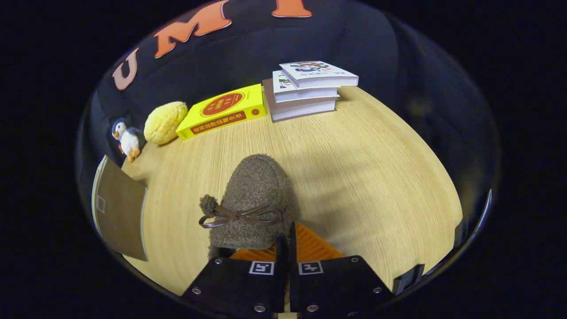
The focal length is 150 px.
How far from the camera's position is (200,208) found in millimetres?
205

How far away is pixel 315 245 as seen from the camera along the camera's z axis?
3.78 inches

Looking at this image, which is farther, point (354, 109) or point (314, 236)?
point (354, 109)

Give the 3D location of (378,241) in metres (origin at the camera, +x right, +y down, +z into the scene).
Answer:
(0.116, 0.111, 0.134)

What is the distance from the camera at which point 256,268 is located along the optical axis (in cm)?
6.0

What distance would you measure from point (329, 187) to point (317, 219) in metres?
0.055

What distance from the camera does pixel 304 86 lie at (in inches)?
10.43

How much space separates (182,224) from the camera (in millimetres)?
190

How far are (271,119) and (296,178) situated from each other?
0.179m

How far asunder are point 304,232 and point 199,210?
18.7cm

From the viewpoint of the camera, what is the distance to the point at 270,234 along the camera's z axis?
109 millimetres

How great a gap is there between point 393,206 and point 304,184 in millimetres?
137

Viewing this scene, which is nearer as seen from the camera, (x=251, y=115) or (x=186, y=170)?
(x=186, y=170)

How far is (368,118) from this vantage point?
0.904 feet

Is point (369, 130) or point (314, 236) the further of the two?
point (369, 130)

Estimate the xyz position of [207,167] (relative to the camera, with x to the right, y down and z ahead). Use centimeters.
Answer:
(-15.7, 0.6, 25.5)

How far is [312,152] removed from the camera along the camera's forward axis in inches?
9.36
